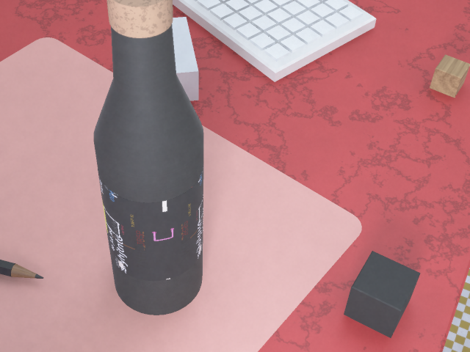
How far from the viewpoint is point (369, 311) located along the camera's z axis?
0.473 m

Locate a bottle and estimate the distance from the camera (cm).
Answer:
(150,164), 38.1 cm

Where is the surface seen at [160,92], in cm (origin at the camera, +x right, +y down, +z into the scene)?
(-3.7, -4.1, 36.3)

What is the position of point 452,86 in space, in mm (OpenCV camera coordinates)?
(187, -77, 637)

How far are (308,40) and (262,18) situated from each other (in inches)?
2.00

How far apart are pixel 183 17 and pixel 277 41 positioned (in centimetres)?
8.7

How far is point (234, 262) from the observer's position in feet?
1.693

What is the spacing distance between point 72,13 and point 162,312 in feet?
1.141

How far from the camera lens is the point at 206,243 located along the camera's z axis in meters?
0.526

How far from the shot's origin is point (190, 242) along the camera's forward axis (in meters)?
0.444

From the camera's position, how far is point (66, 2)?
28.21 inches

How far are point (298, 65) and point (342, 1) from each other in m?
0.098

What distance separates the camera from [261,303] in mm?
494

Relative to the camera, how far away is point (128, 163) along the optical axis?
381 mm

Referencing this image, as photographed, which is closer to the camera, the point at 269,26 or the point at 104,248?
the point at 104,248

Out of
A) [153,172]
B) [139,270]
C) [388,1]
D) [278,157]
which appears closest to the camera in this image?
[153,172]

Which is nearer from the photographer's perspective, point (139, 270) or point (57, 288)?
point (139, 270)

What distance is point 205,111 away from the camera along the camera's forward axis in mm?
620
